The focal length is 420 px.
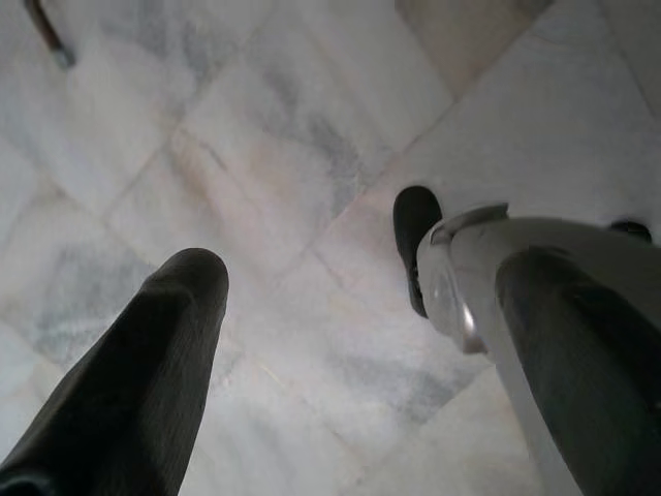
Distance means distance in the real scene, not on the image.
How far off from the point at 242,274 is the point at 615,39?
60.7 cm

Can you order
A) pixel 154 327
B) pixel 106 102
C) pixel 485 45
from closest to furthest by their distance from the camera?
pixel 154 327 < pixel 485 45 < pixel 106 102

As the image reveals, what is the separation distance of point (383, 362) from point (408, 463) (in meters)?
0.166

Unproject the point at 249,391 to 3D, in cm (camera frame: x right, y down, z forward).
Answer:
(-13.3, 22.1, 65.5)

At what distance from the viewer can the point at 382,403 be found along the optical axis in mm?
637

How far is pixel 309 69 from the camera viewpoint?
23.27 inches

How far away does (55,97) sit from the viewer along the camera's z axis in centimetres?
63.0

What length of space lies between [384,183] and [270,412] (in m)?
0.393

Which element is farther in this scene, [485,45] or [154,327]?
[485,45]

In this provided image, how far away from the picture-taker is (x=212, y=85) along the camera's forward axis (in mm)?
606

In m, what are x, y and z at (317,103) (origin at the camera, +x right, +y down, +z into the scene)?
(-0.024, -0.206, 0.595)

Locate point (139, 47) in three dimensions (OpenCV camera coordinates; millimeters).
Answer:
(-285, -297, 610)

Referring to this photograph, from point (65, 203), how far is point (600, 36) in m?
0.807

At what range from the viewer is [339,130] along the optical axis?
59.6 cm

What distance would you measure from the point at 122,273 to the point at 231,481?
1.232ft

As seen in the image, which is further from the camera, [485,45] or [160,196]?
[160,196]

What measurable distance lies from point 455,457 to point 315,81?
594 mm

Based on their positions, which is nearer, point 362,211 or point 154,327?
point 154,327

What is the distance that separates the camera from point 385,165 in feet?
1.954

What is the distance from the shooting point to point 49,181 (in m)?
0.648

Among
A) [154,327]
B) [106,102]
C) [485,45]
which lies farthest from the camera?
[106,102]

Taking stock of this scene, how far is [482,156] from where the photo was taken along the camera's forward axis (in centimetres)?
58.1

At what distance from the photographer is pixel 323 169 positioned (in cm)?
60.5
